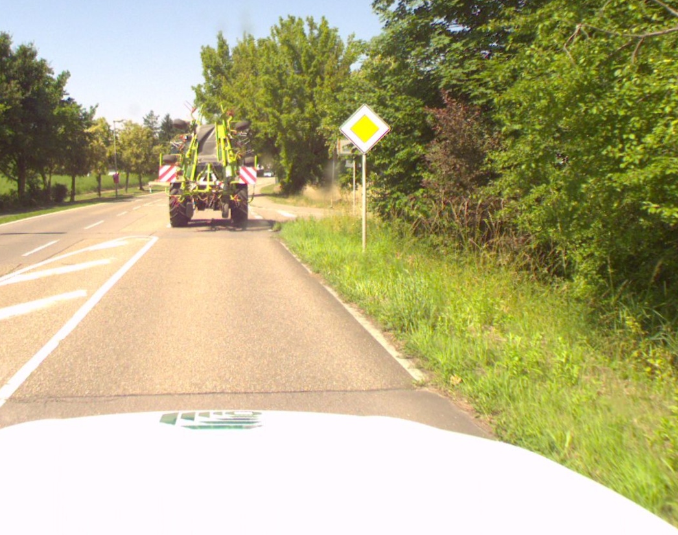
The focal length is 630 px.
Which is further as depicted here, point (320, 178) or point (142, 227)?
point (320, 178)

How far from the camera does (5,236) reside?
15427mm

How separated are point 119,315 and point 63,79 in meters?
41.4

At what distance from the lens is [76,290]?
8.00m

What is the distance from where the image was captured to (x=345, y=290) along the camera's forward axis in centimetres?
800

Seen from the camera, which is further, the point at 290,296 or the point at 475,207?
the point at 475,207

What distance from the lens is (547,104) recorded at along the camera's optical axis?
16.1 ft

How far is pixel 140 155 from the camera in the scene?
7216 centimetres

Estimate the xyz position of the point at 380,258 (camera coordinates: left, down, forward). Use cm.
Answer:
(-52, -17, 1017)

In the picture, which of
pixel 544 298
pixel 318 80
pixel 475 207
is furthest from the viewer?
pixel 318 80

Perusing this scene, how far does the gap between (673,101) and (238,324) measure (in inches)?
158

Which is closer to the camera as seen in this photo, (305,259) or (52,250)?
(305,259)

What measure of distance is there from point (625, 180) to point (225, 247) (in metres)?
9.18

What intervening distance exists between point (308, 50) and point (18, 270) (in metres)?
34.9

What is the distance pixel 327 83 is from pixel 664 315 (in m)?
36.3

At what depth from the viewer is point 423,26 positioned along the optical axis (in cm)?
1134

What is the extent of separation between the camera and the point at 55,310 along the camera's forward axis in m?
6.86

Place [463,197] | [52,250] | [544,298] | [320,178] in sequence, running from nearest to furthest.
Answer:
[544,298]
[463,197]
[52,250]
[320,178]

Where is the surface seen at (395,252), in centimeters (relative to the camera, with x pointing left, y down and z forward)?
(-81, -28, 1082)

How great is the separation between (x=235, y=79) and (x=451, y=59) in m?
37.3

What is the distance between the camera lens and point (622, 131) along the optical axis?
5111 millimetres

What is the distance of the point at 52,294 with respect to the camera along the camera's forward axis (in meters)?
7.74

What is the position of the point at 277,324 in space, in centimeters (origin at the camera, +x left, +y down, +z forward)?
(68, 56, 651)
